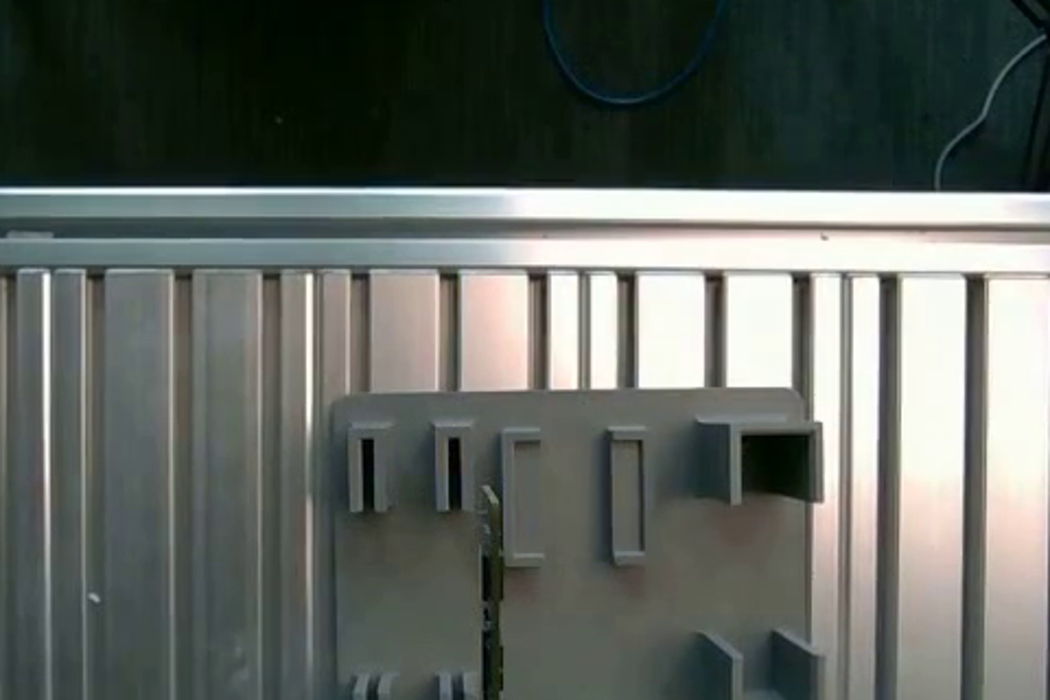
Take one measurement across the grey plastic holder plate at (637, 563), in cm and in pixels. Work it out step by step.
Actual span ≈ 20.7 cm
Edges: (337, 624), (806, 624)
Span in pixels = 806 - 337 = 469 px
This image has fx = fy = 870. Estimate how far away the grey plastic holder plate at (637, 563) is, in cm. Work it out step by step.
Depth = focal length · actual span / span in pixels = 870 · 20.7 / 469 = 38.4 cm
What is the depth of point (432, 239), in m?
0.386
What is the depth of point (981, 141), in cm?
116.8
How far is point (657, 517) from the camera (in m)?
0.381
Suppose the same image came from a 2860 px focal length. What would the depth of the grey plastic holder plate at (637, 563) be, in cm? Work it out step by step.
Depth = focal length · actual span / span in pixels = 2860 · 20.7 / 469 = 126.2 cm
